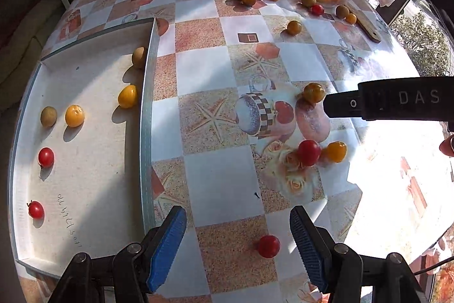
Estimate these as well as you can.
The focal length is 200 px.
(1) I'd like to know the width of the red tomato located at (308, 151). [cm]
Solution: 2.1 cm
